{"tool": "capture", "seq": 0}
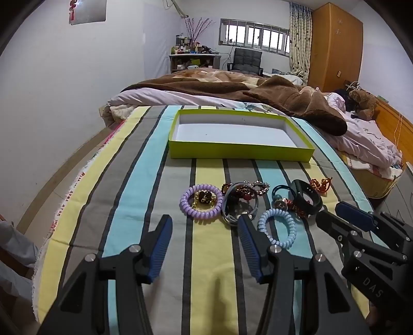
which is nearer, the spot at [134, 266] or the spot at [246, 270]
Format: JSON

{"estimate": "spot at [134, 266]"}

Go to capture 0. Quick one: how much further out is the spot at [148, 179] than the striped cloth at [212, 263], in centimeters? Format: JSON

{"estimate_cm": 8.0}

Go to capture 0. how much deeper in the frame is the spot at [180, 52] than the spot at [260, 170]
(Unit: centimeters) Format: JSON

{"estimate_cm": 169.4}

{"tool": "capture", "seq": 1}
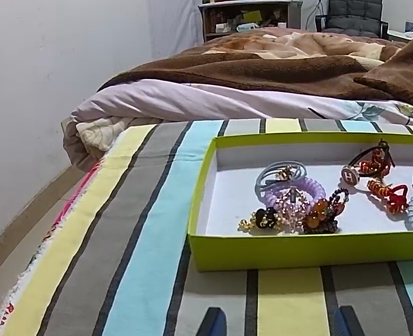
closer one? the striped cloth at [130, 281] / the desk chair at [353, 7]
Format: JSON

{"estimate": "striped cloth"}

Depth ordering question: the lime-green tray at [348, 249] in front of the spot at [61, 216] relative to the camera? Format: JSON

{"estimate": true}

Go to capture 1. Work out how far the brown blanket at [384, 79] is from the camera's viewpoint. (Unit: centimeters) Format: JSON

{"estimate_cm": 61.5}

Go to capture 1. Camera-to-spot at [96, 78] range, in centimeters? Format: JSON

{"estimate_cm": 152.6}

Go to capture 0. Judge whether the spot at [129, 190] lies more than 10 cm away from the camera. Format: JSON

{"estimate": true}

